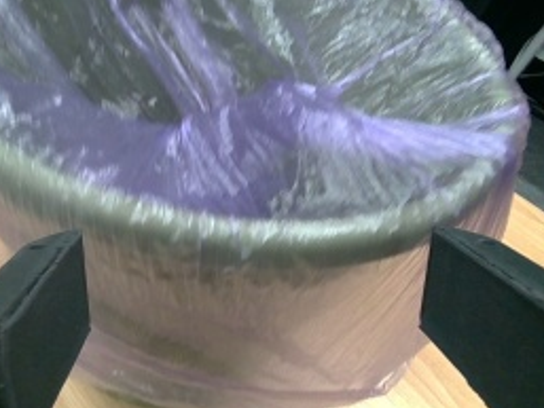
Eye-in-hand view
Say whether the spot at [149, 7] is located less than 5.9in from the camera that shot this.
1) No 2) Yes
1
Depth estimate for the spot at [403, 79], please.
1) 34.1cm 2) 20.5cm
2
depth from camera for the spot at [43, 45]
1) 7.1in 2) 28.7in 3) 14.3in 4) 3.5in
1
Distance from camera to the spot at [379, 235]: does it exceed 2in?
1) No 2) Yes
2
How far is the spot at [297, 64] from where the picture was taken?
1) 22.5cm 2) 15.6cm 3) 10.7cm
1
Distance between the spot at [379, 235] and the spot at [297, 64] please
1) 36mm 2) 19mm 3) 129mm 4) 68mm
3
